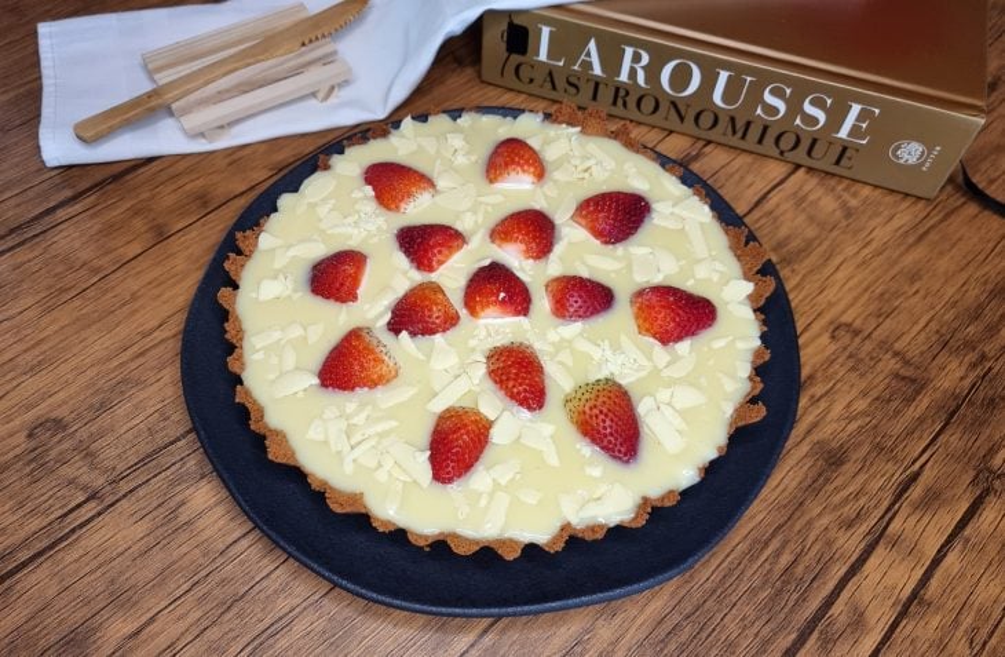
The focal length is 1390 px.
When you look at this picture and think about how far things are from the camera, which would you say is nearer, the wooden handle at (172,92) or the tart crust at (567,529)?
Answer: tart crust
Which is further off, the black round plate at (479,570) or pixel (86,331)?
Answer: pixel (86,331)
Where along the depth axis is pixel (901,510), counting from the camera? In cm, please. Just the number.
Answer: 66.9
Can you measure the wooden handle at (172,92) to the tart crust at (567,529)? In cm, please. Just the number.
Answer: 33.1
For pixel (182,230) and pixel (410,517), which is farther from the camera?
Answer: pixel (182,230)
Using depth, how far is the strawberry tart at (496,331) from the red strawberry at (606,418)? In cm, please. Just the number.
Answer: 7.4
